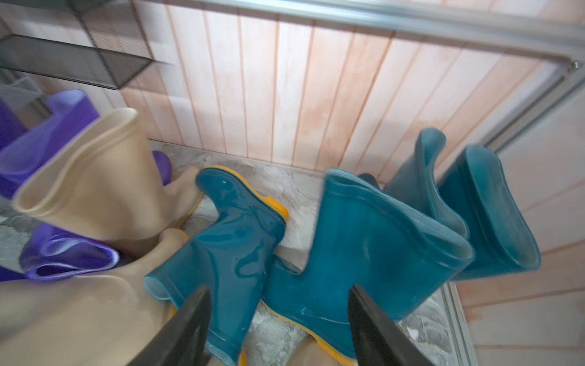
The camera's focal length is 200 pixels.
Q1. Relative to the camera, is the spot at pixel (150,315) farther off than the spot at pixel (278,177)? Return a boolean.
A1. False

Q2. Quick one: depth of the spot at pixel (278,153)? [millimetres]
A2. 604 millimeters.

Q3. which is nearer, the spot at pixel (100,213) or the spot at pixel (158,110)
A3. The spot at pixel (100,213).

Q4. From this vantage point, how far off is the spot at pixel (474,149)? [millimetres]
A4. 294 millimeters.

Q5. Find the distance between the spot at pixel (474,149) and the spot at pixel (278,177). [millimetres]
A5. 412 millimeters.

Q6. What's the depth of the spot at pixel (141,98) in this frame? [millimetres]
A6. 564 millimeters.

